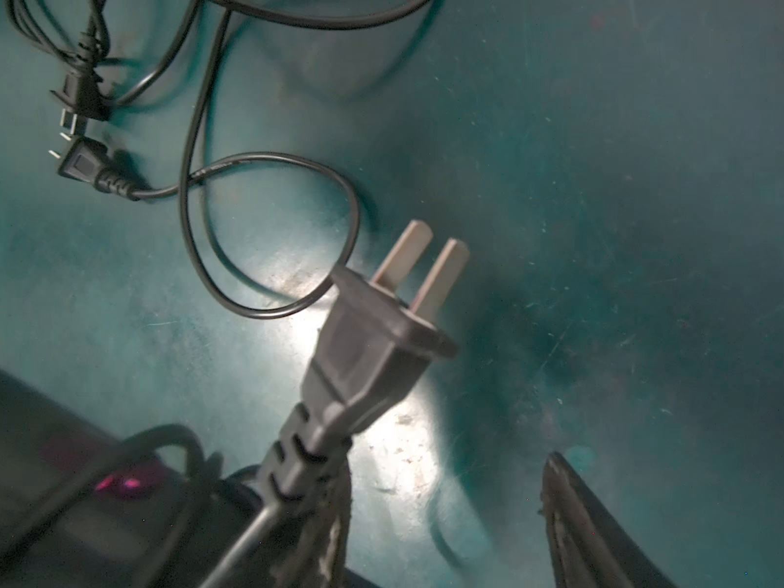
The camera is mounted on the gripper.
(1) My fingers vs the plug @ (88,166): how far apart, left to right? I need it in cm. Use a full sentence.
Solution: The lateral shift required before the jaws line up with the plug @ (88,166) is 23.2 cm left.
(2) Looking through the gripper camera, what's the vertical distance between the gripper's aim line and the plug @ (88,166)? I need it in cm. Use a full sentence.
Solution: On the wrist cam picture, the plug @ (88,166) is away from where the fingers aim, vertically, by 5.7 cm up.
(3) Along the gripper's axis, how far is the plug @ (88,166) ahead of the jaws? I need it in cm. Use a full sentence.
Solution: Along where the gripper points, the separation between its tips and the plug @ (88,166) is 16.1 cm.
